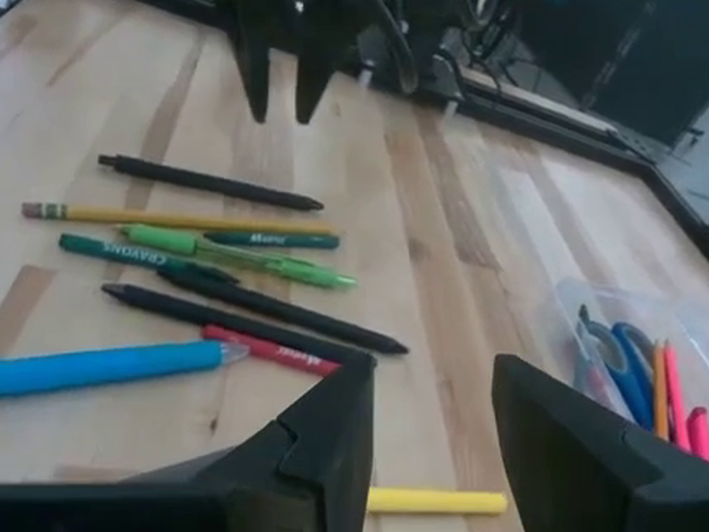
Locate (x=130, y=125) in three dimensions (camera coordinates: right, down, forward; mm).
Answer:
(-157, -99, 388)

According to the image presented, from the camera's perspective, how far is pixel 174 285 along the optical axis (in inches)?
11.59

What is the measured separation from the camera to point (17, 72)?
38.7 centimetres

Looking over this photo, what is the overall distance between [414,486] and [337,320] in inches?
3.93

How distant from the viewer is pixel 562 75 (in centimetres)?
381.7

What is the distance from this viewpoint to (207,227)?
33.4cm

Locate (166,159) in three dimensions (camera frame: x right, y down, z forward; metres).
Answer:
(-0.127, -0.072, 0.374)

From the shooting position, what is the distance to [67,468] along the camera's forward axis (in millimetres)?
209

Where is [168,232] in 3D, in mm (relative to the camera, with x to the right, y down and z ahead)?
(-105, -19, 310)

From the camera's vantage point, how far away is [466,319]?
0.363 m

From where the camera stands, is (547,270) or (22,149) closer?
(22,149)

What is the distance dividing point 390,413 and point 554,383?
203 mm

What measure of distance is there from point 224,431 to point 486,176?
15.51 inches

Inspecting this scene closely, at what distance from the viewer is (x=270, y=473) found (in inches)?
2.38

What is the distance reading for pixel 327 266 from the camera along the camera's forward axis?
352mm

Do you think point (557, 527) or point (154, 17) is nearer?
point (557, 527)

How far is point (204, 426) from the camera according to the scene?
0.241 m

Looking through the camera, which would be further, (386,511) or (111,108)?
(111,108)

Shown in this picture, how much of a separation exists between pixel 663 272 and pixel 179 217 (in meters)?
0.470

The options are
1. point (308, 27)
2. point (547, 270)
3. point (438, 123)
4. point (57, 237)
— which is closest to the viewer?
point (57, 237)

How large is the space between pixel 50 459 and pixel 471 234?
337mm

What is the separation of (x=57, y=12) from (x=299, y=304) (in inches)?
13.93

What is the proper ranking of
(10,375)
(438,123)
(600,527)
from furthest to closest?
(438,123) > (10,375) > (600,527)
